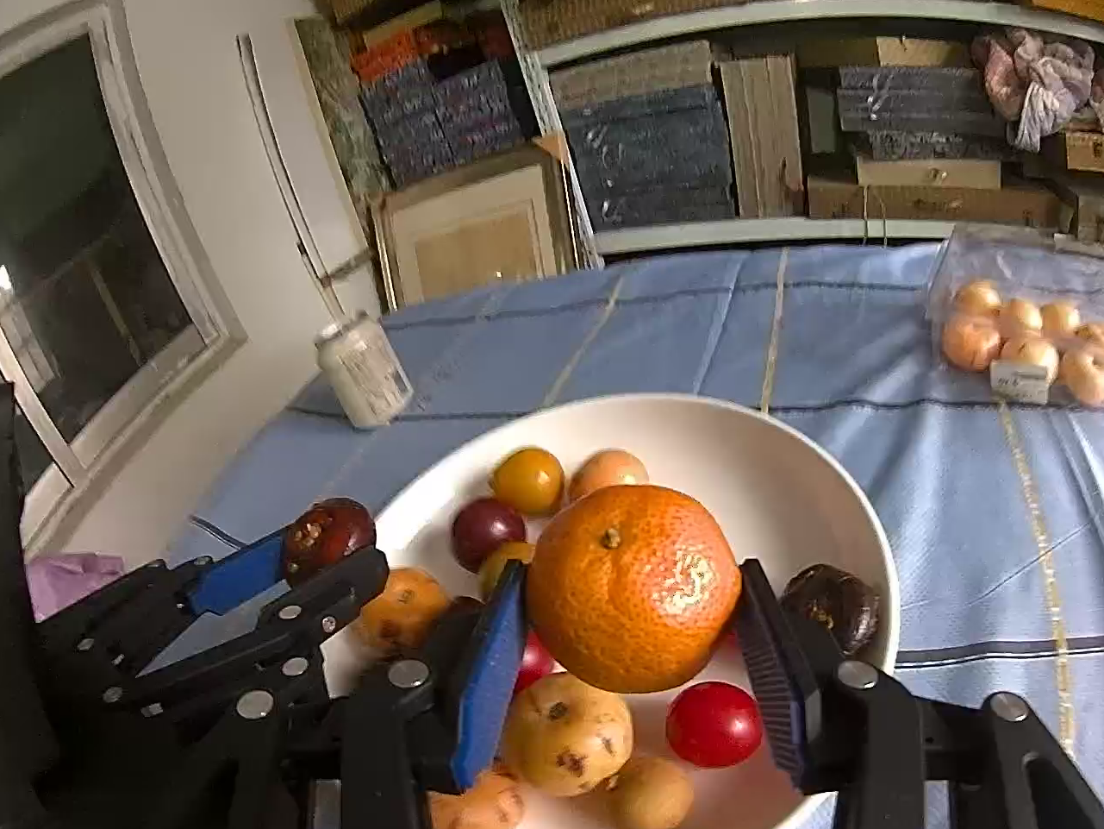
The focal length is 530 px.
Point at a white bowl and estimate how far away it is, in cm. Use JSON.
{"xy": [784, 502], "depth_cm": 24.1}
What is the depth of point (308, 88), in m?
1.054
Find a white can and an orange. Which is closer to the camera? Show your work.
White can: pixel (368, 378), depth ≈ 39.6 cm
Orange: pixel (631, 588), depth ≈ 9.7 cm
Depths: 9.7 < 39.6
Closer: orange
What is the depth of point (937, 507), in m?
0.229
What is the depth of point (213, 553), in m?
0.333
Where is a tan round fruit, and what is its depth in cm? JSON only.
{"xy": [569, 732], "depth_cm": 14.8}
